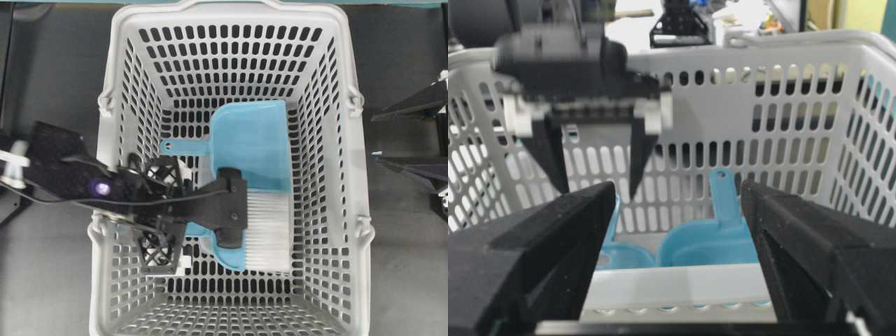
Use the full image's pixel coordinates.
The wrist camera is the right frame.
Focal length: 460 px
What depth does the camera see point 523,304 at?
0.087 m.
I'd like the distance from the camera to point 552,308.
0.117 m.
Of point 835,232 and point 766,192, which lies nearer to the camera?
Point 835,232.
I'm trying to figure out if point 472,296 or point 828,221 is closer to the camera. Which?
Point 472,296.
